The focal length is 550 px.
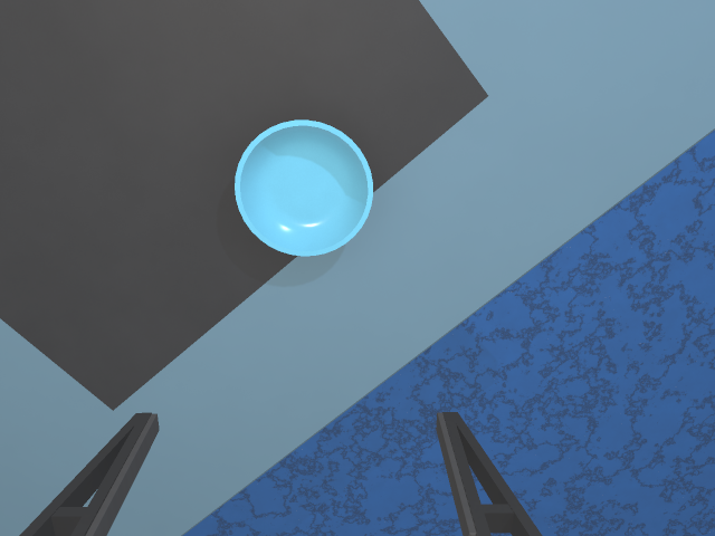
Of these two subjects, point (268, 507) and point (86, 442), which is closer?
point (86, 442)

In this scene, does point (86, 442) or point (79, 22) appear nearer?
point (79, 22)

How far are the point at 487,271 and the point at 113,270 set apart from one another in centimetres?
23.4

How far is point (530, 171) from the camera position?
329 millimetres

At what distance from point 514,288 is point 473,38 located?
1.101m

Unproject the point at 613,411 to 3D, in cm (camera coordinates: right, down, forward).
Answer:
(68.5, 38.4, 147.6)

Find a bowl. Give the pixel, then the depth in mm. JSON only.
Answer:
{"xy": [304, 188], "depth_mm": 324}

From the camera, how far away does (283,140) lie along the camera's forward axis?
30.9 cm

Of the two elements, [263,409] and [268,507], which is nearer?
[263,409]

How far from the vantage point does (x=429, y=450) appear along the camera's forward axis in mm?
1502

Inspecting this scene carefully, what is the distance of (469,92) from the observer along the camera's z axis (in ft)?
1.023

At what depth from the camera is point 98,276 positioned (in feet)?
1.126

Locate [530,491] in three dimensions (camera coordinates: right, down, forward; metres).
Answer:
(0.489, 0.634, 1.563)

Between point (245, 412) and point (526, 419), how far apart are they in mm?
1253

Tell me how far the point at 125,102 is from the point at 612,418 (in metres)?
1.514

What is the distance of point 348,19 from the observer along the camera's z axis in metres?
0.297

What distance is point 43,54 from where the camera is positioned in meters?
0.298

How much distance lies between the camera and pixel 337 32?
11.76 inches
